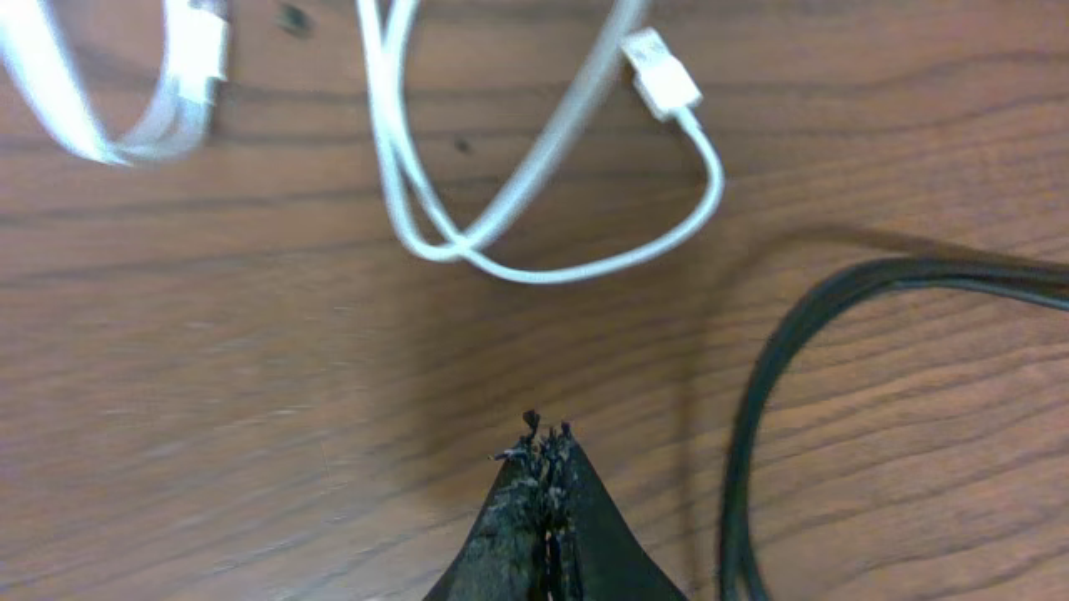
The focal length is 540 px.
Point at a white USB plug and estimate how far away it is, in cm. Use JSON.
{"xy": [665, 85], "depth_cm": 16.4}
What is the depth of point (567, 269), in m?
0.155
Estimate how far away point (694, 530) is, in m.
0.144
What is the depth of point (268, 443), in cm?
13.9
